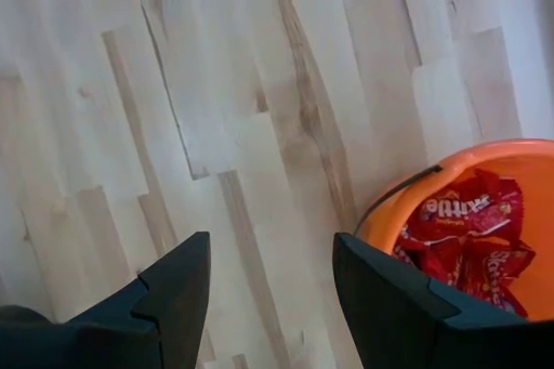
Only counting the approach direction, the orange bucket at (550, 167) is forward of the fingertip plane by 10.8 cm.
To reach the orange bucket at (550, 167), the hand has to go right.
